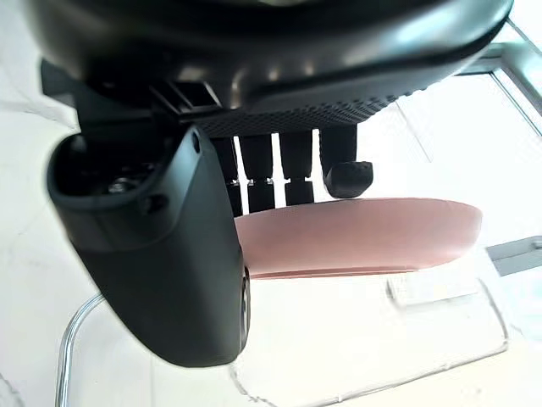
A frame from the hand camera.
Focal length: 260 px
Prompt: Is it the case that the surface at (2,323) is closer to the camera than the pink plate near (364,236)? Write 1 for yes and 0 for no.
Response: 0

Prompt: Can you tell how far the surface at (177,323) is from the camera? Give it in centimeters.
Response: 6.1 centimeters.

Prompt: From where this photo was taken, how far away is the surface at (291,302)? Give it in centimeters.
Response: 56.9 centimeters.

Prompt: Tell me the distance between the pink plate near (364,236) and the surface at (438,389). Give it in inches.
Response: 21.7 inches.

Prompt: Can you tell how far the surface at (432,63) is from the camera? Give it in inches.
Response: 2.1 inches.

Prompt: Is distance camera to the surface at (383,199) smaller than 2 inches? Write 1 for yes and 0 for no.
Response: 0

